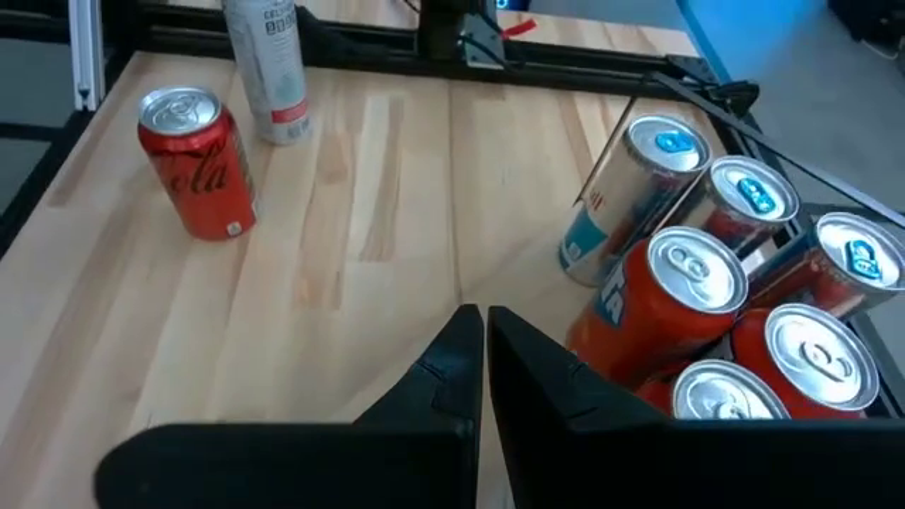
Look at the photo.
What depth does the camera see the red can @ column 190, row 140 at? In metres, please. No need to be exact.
Around 0.32 metres
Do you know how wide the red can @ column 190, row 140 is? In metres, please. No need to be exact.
Around 0.06 metres
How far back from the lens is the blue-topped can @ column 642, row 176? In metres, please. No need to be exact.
Around 0.28 metres
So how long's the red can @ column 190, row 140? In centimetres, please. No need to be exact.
Around 13 centimetres
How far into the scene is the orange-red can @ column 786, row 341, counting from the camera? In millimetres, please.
Around 223 millimetres
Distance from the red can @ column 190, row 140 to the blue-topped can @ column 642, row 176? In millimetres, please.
Around 300 millimetres
